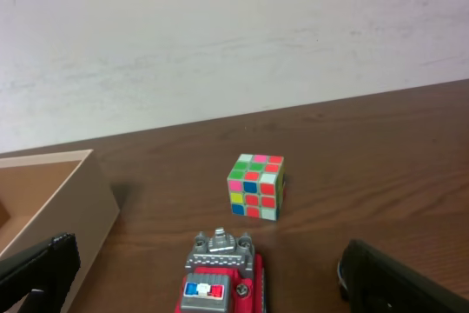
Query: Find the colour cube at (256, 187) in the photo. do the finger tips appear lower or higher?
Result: Lower.
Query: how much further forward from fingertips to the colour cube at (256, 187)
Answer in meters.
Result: 0.197m.
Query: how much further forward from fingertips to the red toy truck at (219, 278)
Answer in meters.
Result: 0.063m.
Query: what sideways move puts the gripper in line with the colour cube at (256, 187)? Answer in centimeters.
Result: 5.3cm to the right.
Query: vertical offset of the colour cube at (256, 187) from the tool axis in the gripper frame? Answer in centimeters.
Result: 9.0cm down.
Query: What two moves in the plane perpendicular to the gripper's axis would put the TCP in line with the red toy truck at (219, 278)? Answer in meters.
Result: 0.007m to the right, 0.080m down.
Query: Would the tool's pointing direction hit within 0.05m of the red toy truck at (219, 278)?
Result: No.
